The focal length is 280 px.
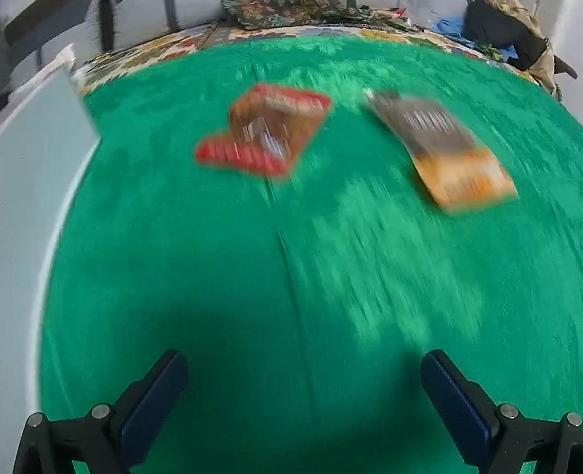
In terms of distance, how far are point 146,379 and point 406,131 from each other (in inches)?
8.47

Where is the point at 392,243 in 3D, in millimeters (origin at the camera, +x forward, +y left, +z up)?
(146, -56, -3)

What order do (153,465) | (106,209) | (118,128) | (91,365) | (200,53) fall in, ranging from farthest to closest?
1. (200,53)
2. (118,128)
3. (106,209)
4. (91,365)
5. (153,465)

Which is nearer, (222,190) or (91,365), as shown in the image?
(91,365)

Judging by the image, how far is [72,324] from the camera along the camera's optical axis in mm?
122

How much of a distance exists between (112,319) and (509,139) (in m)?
0.381

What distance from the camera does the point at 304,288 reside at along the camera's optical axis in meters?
0.132

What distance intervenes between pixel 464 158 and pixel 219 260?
0.186 meters

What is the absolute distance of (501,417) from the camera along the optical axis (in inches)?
1.93

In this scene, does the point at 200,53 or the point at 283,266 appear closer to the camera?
the point at 283,266

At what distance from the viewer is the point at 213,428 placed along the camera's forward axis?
0.096 meters

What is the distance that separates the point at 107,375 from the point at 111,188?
0.142 m

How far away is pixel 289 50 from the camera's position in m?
0.321

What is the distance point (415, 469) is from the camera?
80 millimetres

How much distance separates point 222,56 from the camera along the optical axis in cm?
32.4

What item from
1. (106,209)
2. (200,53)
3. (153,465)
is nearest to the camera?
(153,465)

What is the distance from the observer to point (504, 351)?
0.106 m

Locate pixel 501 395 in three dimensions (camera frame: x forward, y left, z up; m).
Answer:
(0.093, -0.109, -0.078)

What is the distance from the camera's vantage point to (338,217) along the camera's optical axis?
6.13 inches

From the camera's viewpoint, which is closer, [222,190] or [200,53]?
[222,190]

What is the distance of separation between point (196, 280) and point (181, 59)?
15.17 inches

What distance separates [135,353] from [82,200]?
0.147 m

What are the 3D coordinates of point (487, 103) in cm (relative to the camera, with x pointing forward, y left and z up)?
(26.1, -24.9, 18.5)
